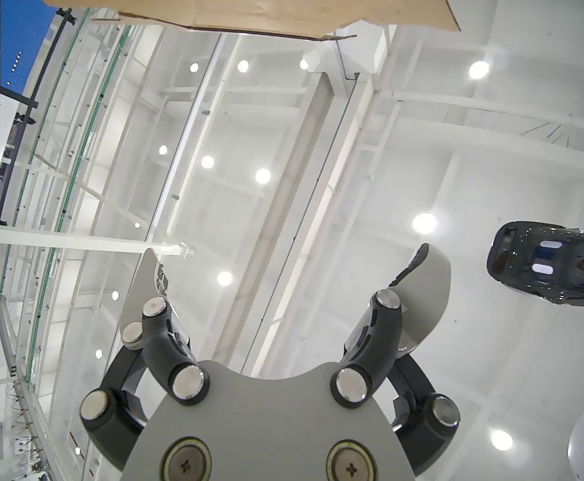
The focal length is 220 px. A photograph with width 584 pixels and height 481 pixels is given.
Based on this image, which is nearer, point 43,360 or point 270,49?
point 270,49

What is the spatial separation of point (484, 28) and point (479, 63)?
1.505 feet

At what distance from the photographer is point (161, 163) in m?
4.36

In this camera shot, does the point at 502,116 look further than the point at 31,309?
No

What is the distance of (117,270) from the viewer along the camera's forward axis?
462.1 centimetres

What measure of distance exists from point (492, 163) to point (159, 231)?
16.837 feet

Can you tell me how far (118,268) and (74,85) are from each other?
143.56 inches

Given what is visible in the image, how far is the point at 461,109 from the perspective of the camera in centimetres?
246.4

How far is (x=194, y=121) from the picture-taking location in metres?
3.72

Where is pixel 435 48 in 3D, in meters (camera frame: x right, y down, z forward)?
(2.072, -2.431, 2.558)

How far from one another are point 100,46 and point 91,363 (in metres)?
6.47

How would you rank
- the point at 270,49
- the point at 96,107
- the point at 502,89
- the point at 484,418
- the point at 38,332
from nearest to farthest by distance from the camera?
1. the point at 502,89
2. the point at 484,418
3. the point at 270,49
4. the point at 96,107
5. the point at 38,332

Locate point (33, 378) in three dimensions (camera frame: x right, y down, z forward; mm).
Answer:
(-5479, 3247, 4633)

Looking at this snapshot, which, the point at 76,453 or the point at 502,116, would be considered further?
the point at 76,453

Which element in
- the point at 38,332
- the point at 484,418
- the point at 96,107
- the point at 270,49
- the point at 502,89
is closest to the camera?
the point at 502,89

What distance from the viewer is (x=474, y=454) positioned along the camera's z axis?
2.54 metres

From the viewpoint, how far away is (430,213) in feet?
9.31

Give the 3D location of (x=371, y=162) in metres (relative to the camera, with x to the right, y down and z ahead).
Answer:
(1.356, -1.048, 3.088)

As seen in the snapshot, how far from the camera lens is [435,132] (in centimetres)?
265.4

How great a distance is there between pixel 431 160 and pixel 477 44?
144.5 cm

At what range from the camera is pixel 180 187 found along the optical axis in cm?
393.2

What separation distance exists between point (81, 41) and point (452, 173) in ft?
20.91

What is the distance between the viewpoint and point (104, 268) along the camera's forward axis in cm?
476.7
